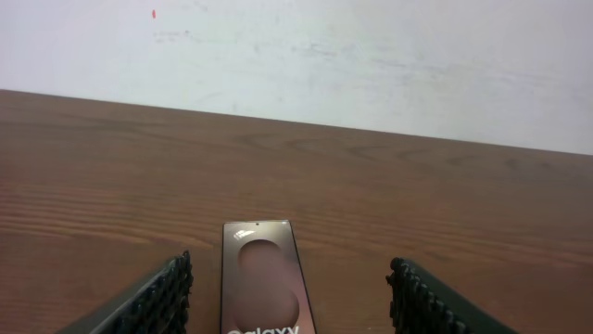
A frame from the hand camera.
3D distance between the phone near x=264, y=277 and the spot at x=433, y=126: 536 mm.
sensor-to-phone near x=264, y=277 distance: 279 mm.
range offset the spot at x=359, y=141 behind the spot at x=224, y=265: 302 mm.
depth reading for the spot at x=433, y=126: 659 mm.
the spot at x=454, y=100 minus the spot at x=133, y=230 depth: 316 mm.
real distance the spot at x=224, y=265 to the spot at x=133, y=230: 111 mm.
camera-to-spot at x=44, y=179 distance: 359 mm.
